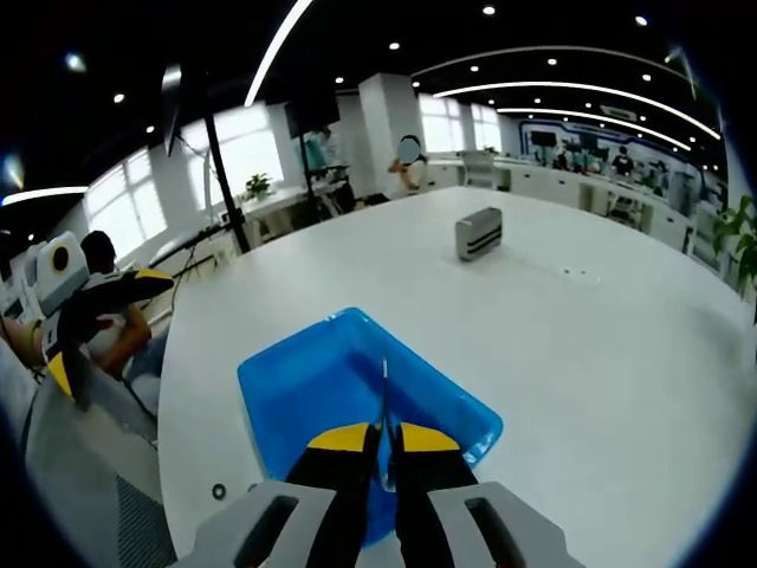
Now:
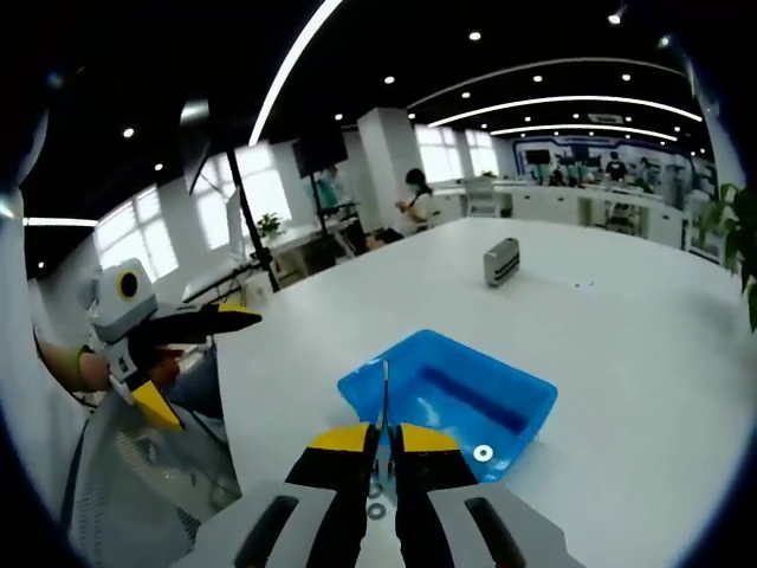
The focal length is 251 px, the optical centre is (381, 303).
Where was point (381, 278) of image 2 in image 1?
[346, 243]
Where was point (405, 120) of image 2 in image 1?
[408, 87]
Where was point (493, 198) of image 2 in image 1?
[492, 172]
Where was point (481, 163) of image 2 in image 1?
[485, 139]
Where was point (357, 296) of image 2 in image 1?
[315, 261]
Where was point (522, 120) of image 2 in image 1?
[531, 101]
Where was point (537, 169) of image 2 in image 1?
[541, 151]
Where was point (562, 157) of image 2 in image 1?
[569, 143]
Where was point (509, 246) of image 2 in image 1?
[489, 216]
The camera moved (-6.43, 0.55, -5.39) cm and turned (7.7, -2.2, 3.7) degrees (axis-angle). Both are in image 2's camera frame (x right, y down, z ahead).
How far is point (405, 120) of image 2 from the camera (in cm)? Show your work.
In image 1: (408, 87)
Lens distortion: too large to triangulate
Estimated depth ~ 346.2 cm
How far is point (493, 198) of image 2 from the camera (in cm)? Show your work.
In image 1: (492, 172)
Lens distortion: too large to triangulate
Estimated depth ~ 248.1 cm
